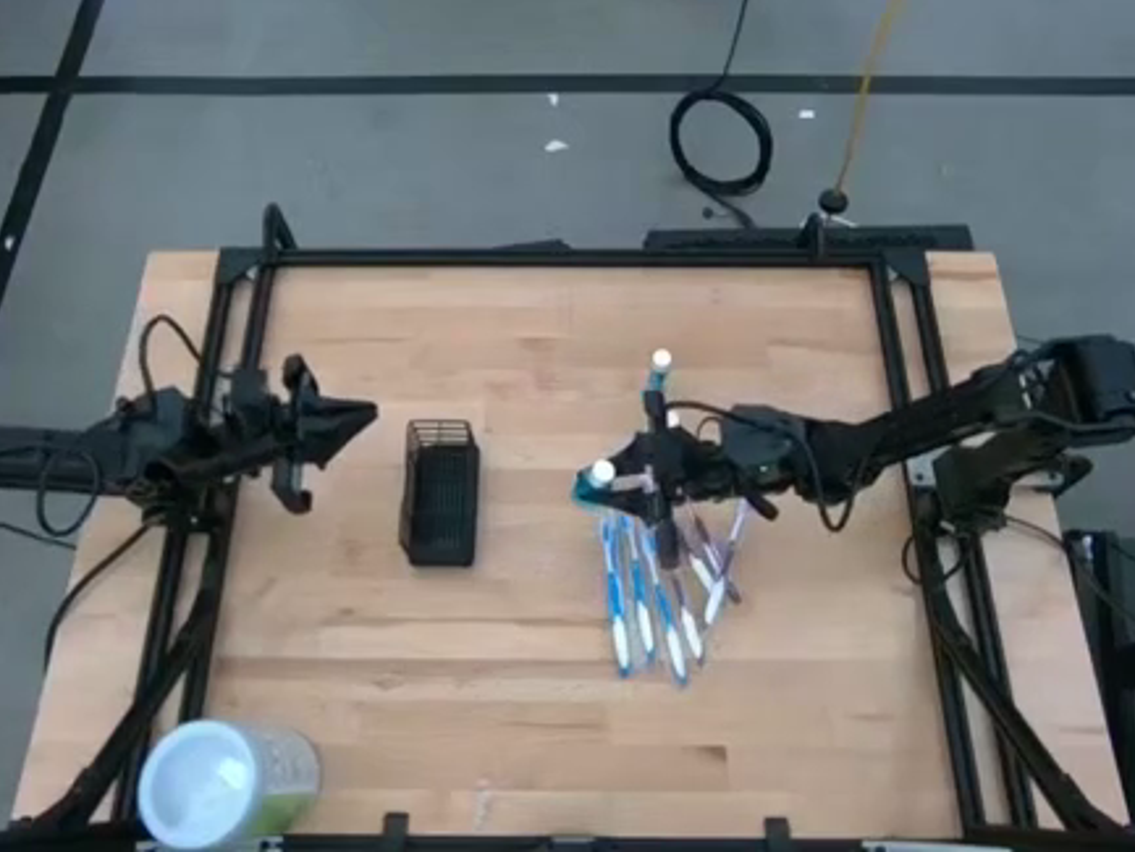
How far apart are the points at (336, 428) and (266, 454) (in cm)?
7.5
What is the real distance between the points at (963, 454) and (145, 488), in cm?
85.2
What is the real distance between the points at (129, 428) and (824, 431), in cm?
65.7
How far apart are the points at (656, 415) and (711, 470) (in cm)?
7.9
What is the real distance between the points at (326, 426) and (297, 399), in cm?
6.8
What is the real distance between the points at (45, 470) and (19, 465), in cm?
2.4
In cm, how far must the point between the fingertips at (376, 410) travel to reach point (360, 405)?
1.7
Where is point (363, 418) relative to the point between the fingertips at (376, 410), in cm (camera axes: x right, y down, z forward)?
-1.1, 0.7, -1.1
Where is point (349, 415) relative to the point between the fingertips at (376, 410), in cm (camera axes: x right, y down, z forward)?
-2.4, 0.5, -1.1
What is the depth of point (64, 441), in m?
0.84
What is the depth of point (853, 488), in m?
0.82
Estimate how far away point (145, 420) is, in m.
0.77
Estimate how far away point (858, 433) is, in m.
0.79
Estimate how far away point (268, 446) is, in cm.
82.7
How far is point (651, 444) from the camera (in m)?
0.85
